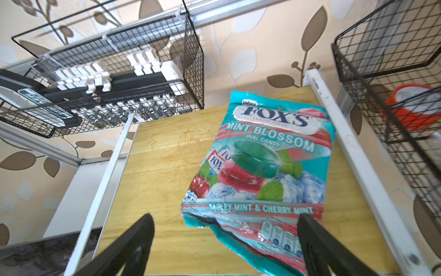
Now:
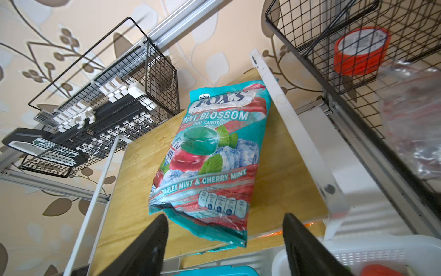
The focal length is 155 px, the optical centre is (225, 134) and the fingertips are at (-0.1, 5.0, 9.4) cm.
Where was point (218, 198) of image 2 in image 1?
[285, 234]
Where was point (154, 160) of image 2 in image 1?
[178, 155]
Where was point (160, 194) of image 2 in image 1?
[204, 207]
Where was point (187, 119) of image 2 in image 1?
[234, 125]
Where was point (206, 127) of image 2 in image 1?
[264, 146]
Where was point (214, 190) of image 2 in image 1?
[279, 223]
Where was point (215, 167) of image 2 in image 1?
[275, 195]
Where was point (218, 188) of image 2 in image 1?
[282, 221]
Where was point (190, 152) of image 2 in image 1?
[245, 170]
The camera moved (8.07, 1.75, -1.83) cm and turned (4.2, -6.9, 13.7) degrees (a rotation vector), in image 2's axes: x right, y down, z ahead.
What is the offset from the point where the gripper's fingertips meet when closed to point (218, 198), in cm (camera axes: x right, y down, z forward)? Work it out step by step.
Same point in image 1: (285, 234)
Lens distortion: small
Without the rotation = (285, 234) rotated by (-4.2, 6.9, -13.7) degrees = (338, 237)
Parallax in x = 338 - 218 = 120 px
Pixels from centre = 338 - 225 = 113 px
Depth = (focal length × move right - pixels from centre × move ahead) / parallax = (155 × 8.07 - 113 × (-1.83)) / 120 = (1250.85 - (-206.79)) / 120 = 1457.64 / 120 = 12.1 cm
Right of the camera ≈ -0.6 cm
Down from the camera ≈ 4.7 cm
Offset = (right, down, depth) - fingertips = (-0.6, 4.7, 12.1) - (-0.1, 5.0, 9.4) = (-0.5, -0.3, 2.7) cm
Between the fingers? no
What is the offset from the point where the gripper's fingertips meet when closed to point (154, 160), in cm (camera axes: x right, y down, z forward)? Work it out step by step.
Same point in image 1: (178, 155)
Lens distortion: small
Without the rotation = (178, 155) rotated by (-4.2, 6.9, -13.7) degrees = (205, 174)
Parallax in x = 205 - 154 = 51 px
Pixels from centre = 205 - 225 = -20 px
Depth = (focal length × move right - pixels from centre × move ahead) / parallax = (155 × 8.07 - (-20) × (-1.83)) / 51 = (1250.85 - 36.6) / 51 = 1214.25 / 51 = 23.8 cm
Right of the camera ≈ -11.0 cm
Down from the camera ≈ 3.8 cm
Offset = (right, down, depth) - fingertips = (-11.0, 3.8, 23.8) - (-0.1, 5.0, 9.4) = (-10.9, -1.2, 14.4) cm
Between the fingers? no
